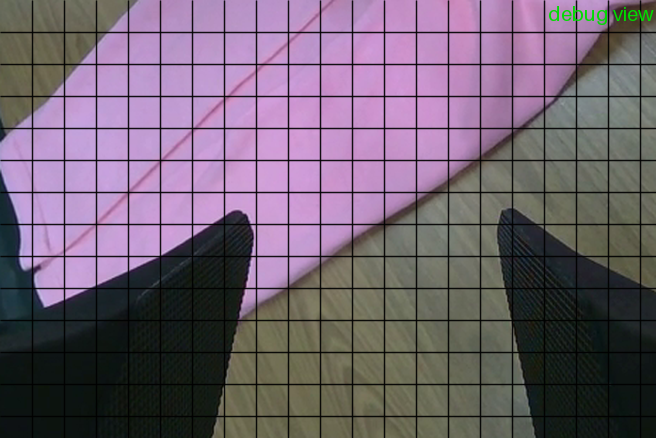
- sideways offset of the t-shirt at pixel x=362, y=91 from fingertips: Left by 1 cm
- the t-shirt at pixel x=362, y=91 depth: 30 cm
